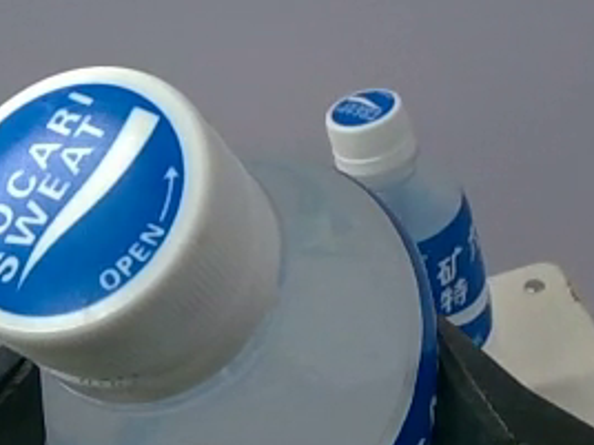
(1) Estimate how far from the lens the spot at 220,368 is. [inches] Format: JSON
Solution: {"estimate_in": 3.9}
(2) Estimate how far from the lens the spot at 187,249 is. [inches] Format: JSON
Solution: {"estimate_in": 3.2}
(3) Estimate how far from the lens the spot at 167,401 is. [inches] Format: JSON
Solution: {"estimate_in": 4.0}
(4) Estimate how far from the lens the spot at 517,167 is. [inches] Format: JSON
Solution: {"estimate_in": 25.1}
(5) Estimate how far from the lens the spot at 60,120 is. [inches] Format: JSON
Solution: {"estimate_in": 3.5}
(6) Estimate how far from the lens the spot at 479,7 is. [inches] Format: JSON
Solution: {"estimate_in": 22.3}
